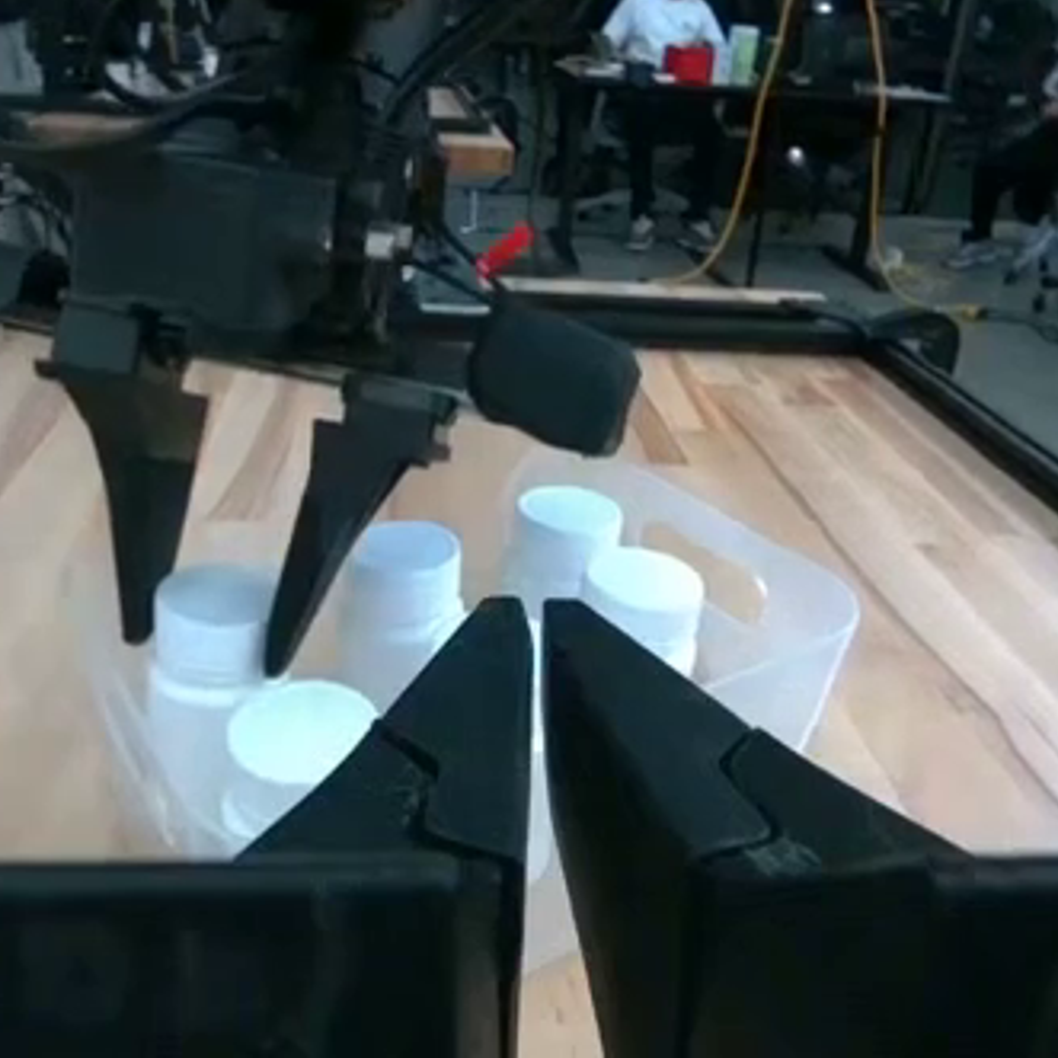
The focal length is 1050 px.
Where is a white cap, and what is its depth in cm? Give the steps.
Location: (212, 608)
Endpoints: (155, 623), (263, 623)
Span in pixels = 263 − 155 = 108 px
Physical span ≈ 2.9 cm
Depth = focal length × physical span / span in pixels = 1050 × 2.9 / 108 = 28.2 cm
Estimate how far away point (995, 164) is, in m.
4.069
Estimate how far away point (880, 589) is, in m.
0.468
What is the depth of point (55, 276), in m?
0.272
